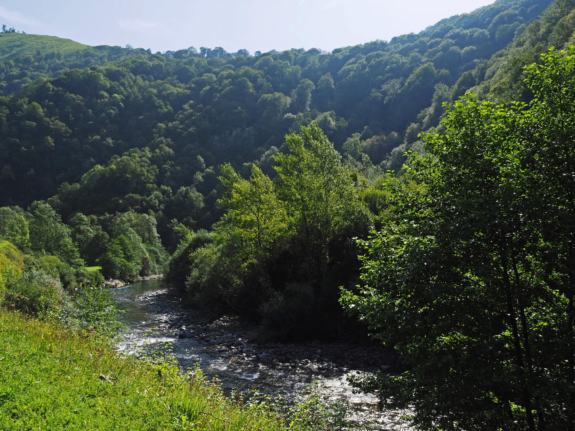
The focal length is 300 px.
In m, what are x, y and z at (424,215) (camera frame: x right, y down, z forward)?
(3.45, 0.00, 7.67)

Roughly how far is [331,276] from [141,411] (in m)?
16.5

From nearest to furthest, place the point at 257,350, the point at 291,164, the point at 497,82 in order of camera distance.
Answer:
1. the point at 257,350
2. the point at 291,164
3. the point at 497,82

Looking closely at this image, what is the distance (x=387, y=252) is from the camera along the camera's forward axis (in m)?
8.11

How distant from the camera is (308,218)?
72.3 ft

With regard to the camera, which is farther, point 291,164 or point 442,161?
point 291,164

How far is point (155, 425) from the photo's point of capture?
18.0ft

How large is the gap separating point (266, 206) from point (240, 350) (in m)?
10.7

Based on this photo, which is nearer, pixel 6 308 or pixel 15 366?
pixel 15 366

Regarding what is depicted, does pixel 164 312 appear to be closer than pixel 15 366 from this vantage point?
No

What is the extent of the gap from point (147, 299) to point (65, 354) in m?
30.6

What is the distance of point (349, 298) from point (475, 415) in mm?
3520

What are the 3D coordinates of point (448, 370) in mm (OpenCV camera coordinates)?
(3358, 3230, 6329)

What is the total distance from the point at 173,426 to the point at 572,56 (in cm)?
1078

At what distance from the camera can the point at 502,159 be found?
6.93m

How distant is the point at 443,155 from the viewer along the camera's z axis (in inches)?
293

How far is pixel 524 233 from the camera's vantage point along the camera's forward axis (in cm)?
631

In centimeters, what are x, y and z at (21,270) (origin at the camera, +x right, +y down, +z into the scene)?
(-2303, 479, 2641)

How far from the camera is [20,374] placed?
19.6 feet

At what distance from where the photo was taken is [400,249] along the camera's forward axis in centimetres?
739

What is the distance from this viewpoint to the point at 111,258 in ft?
172

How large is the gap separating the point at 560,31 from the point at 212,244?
196 feet

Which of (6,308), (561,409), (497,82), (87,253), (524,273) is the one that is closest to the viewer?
(561,409)
